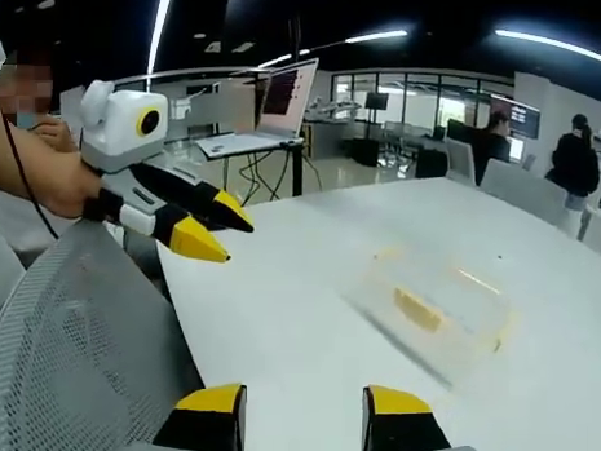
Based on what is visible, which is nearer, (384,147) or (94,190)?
(94,190)

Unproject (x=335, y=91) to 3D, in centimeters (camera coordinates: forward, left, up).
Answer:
(592.6, -82.0, 323.9)

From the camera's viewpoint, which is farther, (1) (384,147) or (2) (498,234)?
(1) (384,147)

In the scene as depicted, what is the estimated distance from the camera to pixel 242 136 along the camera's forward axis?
0.855m

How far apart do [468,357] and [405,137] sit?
17.478ft

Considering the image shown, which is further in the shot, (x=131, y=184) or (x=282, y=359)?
(x=282, y=359)

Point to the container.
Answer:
(441, 308)

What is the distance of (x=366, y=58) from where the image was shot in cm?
522.6

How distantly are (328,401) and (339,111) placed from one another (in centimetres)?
583.0

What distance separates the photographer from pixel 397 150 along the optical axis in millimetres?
4978

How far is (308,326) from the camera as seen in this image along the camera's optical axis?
308 mm

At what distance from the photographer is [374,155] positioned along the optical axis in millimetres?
4902

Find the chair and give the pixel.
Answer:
[66, 363]

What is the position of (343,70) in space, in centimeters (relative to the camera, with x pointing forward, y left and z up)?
(572.2, -100.1, 375.0)

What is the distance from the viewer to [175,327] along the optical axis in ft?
1.022

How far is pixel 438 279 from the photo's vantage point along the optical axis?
397mm

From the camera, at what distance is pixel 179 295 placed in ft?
1.147

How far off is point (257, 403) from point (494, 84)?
20.184ft

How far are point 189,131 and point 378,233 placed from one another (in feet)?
16.787
